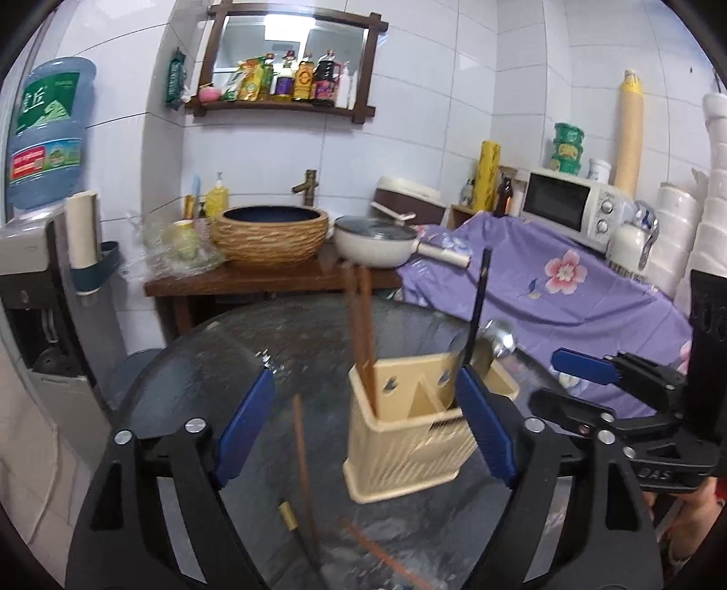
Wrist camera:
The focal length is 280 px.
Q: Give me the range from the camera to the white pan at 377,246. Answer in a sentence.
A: Looking through the camera, the white pan at 377,246 is about 823 mm away.
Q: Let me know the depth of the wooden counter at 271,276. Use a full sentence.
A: The distance from the camera to the wooden counter at 271,276 comes out to 754 mm.
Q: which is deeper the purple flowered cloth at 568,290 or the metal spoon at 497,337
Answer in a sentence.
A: Comparing how far the purple flowered cloth at 568,290 and the metal spoon at 497,337 are from the camera, the farther is the purple flowered cloth.
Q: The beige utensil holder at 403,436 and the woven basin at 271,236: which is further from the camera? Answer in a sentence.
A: Ranking the beige utensil holder at 403,436 and the woven basin at 271,236 by depth, the farther comes out as the woven basin.
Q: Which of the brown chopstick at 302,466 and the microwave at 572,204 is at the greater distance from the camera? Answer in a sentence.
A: For the brown chopstick at 302,466 versus the microwave at 572,204, the deeper object is the microwave.
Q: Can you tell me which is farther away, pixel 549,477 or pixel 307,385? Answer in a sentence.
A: Between pixel 549,477 and pixel 307,385, the greater distance from the camera belongs to pixel 307,385.
